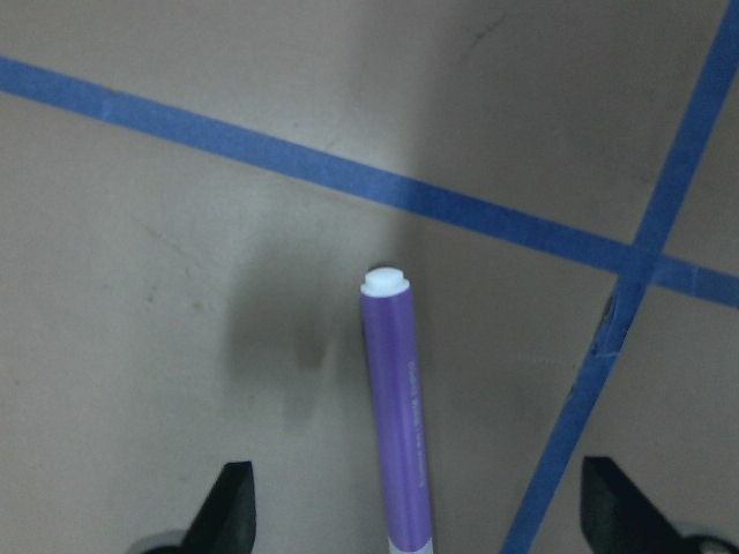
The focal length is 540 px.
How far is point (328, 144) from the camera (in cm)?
16.3
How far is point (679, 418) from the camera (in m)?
0.186
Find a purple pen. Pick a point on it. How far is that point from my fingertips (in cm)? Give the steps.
Where the fingertips would meet: pixel (414, 471), depth ~ 16.0 cm
Purple pen: pixel (386, 289), depth ~ 16.5 cm
Ahead = object depth - fingertip depth = 16.5 - 16.0 = 0.5 cm
Right of the fingertips ~ -0.8 cm
Down from the fingertips ~ -5.4 cm
Straight-line distance = sqrt(ahead**2 + right**2 + down**2) = sqrt(0.5**2 + (-0.8)**2 + (-5.4)**2) = 5.5 cm
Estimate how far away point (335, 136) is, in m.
0.162
